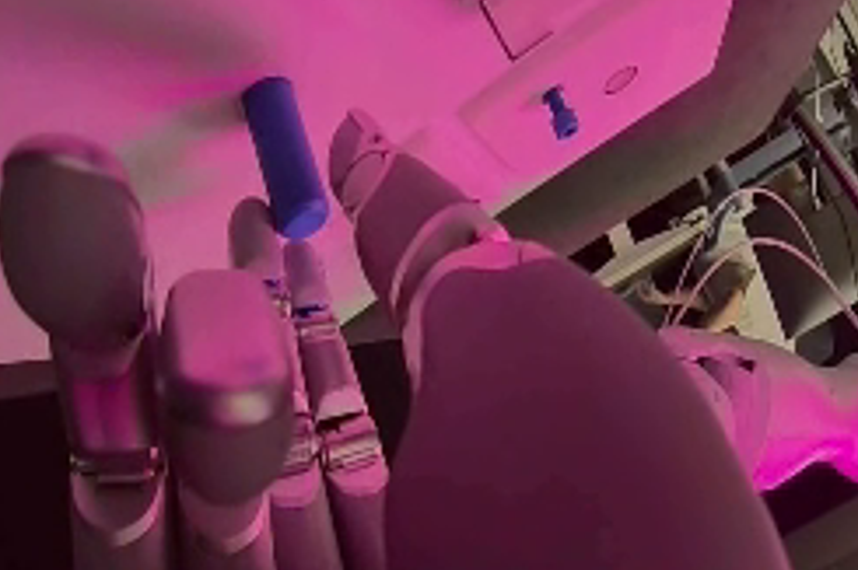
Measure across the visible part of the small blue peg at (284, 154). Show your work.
Actual size ~ 4.5 cm
Opposite edges: (264, 78), (307, 240)
Size in the image = sqrt((307 - 264)**2 + (240 - 78)**2) = 168 px
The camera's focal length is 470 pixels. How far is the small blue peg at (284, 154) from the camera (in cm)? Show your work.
Depth = focal length * actual size / size in the image = 470 * 4.5 / 168 = 12.6 cm
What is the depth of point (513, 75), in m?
0.205
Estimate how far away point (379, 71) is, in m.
0.167
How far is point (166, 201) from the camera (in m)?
0.165
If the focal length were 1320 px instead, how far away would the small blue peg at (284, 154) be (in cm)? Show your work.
Depth = focal length * actual size / size in the image = 1320 * 4.5 / 168 = 35.4 cm
